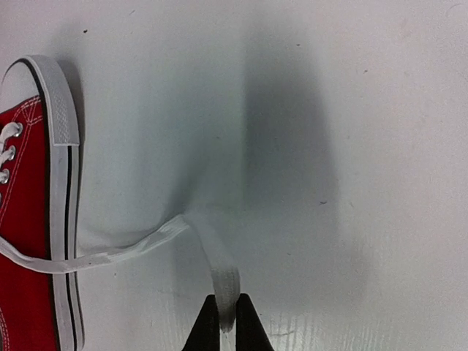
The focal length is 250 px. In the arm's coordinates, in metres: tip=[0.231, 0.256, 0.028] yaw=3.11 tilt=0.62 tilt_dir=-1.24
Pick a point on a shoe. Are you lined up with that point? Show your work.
Shoe: pixel (39, 306)
Where the gripper would land if lowered vertically: (247, 280)
Offset right in the picture ≈ -0.127 m
Offset up in the picture ≈ -0.030 m
Picture right, in the arm's axes = (cos(yaw), sin(yaw)) = (cos(3.11), sin(3.11)) = (-1.000, 0.032)
Picture up, in the arm's axes = (-sin(yaw), cos(yaw)) = (-0.032, -1.000)
Move = offset right × picture right + offset up × picture up = -0.127 × (-1.000, 0.032) + (-0.030) × (-0.032, -1.000) = (0.128, 0.026) m
Goal = tip + move = (0.231, 0.256) + (0.128, 0.026) = (0.359, 0.282) m
Distance to move = √(0.128² + 0.026²) = 0.131 m
Lined up (within 0.02 m)? 0.131 ≥ 0.02, so no
